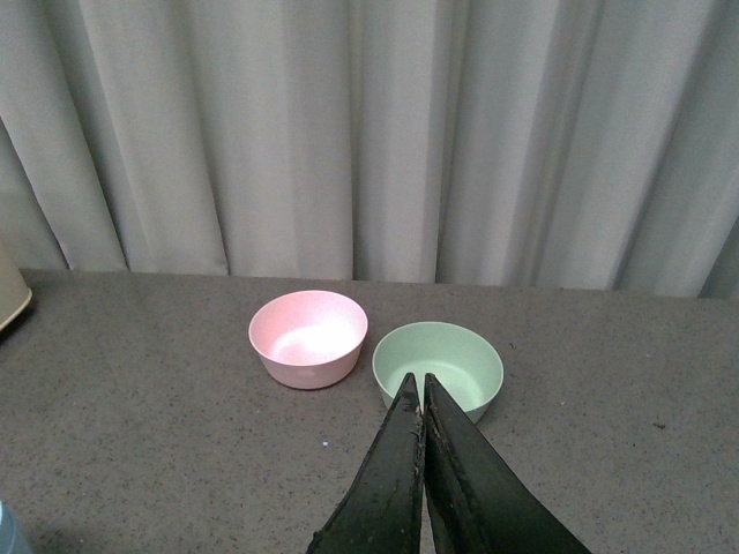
Query: what's the real distance the pink bowl at pixel (308, 336) to the spot at (149, 49)
Round it.
Result: 35 cm.
Query: What is the depth value of the spot at (149, 49)? Round it.
Result: 47 cm.
Query: Depth of the green bowl at pixel (439, 364) from the viewer? Round it.
Result: 48 cm.
Query: Tell me if the pink bowl at pixel (308, 336) is farther away than the spot at (81, 244). Return a boolean.
Result: False
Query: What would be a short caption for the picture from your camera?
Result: Two pastel bowls on a dark tabletop
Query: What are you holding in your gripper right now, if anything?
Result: Your gripper doesn't appear to be holding anything.
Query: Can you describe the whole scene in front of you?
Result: A pink bowl and a green bowl sit next to each other on a dark, speckled surface, with a grey curtain hanging behind them. Parts of a beige object and a pale blue object show at the left edge. Your dark gripper fingers reach in from the bottom.
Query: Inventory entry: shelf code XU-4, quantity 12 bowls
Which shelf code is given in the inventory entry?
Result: XU-4
